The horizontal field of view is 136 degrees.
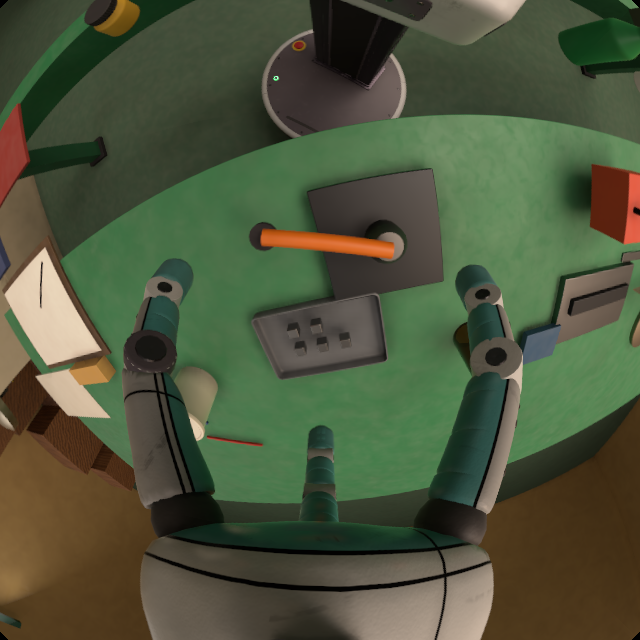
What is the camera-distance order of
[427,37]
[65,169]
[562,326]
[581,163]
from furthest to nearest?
[65,169] > [427,37] > [562,326] > [581,163]

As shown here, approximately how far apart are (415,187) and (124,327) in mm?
633

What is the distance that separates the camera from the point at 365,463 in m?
0.767

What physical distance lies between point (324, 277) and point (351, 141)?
216 mm

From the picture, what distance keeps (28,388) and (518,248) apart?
4.050 meters

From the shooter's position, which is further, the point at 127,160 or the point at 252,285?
the point at 127,160

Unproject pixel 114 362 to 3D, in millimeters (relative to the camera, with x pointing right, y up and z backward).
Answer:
(-546, -113, -564)

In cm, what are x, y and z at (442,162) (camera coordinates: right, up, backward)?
(18.0, 23.1, -32.1)

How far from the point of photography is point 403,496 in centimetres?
302.0

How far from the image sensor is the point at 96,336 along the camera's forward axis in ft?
1.669

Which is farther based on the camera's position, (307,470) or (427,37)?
(427,37)

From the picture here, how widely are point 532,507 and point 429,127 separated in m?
6.777

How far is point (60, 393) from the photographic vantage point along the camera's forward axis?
0.693m

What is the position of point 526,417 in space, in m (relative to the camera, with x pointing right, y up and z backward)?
(0.680, -0.321, -0.664)

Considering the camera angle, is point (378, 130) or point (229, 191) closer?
point (378, 130)

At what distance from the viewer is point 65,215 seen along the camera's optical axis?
1.096 metres

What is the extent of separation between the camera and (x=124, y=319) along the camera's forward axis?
0.487 meters

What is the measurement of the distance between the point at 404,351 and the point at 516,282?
0.873 ft

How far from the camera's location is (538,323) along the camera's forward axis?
467 millimetres

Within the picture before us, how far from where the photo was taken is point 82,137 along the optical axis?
0.850m

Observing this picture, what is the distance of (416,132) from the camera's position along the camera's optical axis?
0.300 metres

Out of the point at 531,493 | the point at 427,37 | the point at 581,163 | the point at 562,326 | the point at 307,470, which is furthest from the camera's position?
the point at 531,493

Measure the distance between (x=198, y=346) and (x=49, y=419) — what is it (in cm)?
373.3
